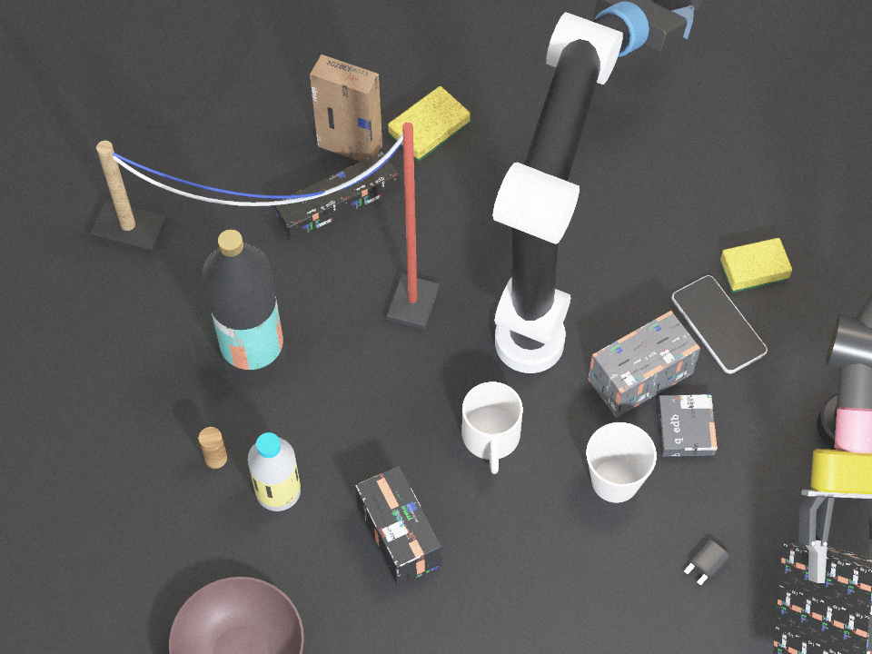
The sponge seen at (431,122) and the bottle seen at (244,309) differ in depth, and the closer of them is the bottle.
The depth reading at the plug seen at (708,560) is 223 cm.
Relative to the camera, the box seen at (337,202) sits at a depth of 247 cm.
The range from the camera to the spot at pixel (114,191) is 238 cm.
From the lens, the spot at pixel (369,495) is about 221 cm away.
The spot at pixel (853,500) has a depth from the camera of 229 cm.
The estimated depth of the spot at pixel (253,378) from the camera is 236 cm.
